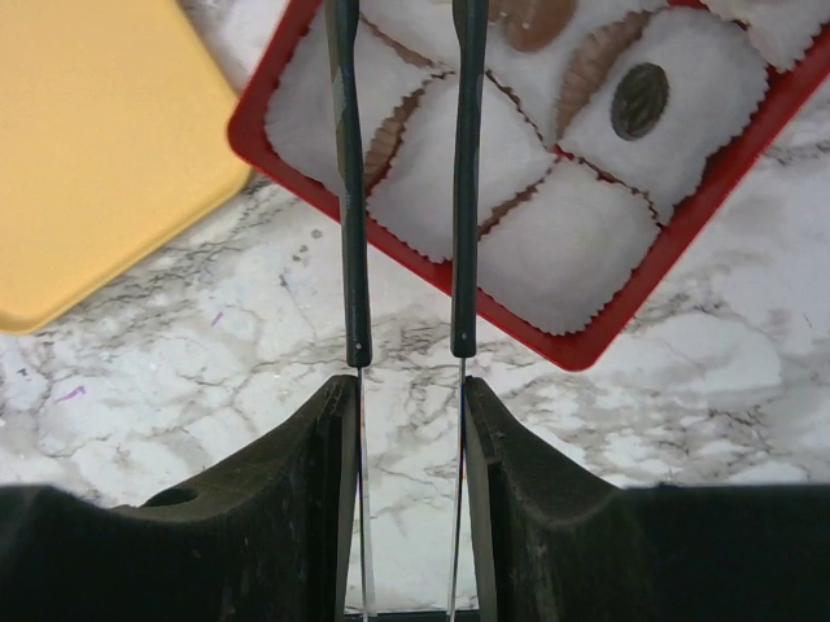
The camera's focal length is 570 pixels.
How far in front of the tool tip does the yellow tray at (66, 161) sit along the tool axis, ignoring sideways offset, in m? Number only. 0.189
How far in front of the tool tip does the red box at (571, 350) sit along the tool axis, ignoring sideways offset, in m? Number only. 0.085
The gripper needs to line up with the yellow tray; what side-to-side move does that take, in m? Number only. Count right as positive. -0.201
If the gripper were to line up with the red box at (571, 350), would it shift left or right? right
